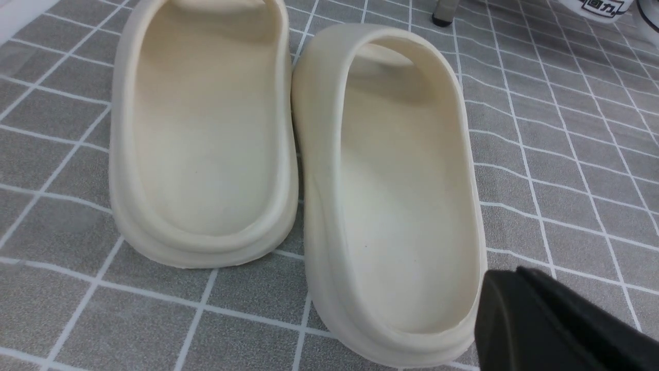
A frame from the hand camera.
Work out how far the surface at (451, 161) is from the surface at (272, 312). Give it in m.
0.133 m
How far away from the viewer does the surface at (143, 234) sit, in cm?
21.0 cm
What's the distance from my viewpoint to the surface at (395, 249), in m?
0.239 m
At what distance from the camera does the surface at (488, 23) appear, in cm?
52.2 cm
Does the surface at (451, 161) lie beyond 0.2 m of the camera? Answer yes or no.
Yes
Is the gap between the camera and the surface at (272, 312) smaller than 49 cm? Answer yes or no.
Yes
